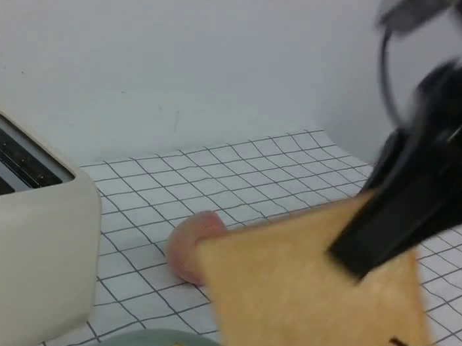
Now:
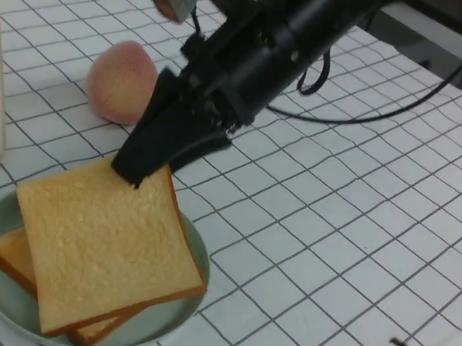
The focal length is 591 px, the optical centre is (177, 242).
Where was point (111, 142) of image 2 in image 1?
[185, 300]
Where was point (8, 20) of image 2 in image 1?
[99, 188]
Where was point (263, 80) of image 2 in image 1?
moved
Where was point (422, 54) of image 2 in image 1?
out of view
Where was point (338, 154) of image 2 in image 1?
hidden
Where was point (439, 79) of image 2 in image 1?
out of view
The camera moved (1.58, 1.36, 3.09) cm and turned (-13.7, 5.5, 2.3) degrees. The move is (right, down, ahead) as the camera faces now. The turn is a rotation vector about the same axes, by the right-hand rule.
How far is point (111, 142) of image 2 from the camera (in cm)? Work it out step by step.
In image 1: (185, 300)
Lens distortion: small
With the camera's turn undone = (185, 300) rotated by (13.7, -5.5, -2.3) degrees = (127, 159)
Parallax in y = 159 - 142 = 17 px
Pixels from centre = 159 - 242 = -83 px
Depth = (focal length · move down - pixels from centre · move ahead) / parallax = (591 · 1.36 - (-83) · 3.09) / 17 = (803.76 - (-256.47)) / 17 = 1060.23 / 17 = 62.4 cm
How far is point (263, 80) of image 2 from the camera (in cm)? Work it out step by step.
In image 1: it moved, so can't triangulate
Depth ≈ 37.3 cm
